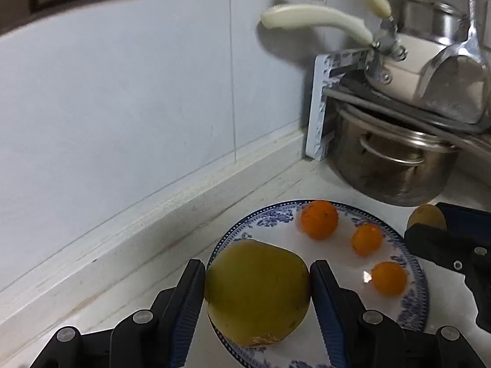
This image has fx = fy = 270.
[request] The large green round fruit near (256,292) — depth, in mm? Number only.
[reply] 94
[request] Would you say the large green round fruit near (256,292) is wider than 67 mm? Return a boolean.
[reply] false
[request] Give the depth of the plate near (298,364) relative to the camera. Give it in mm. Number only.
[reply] 175
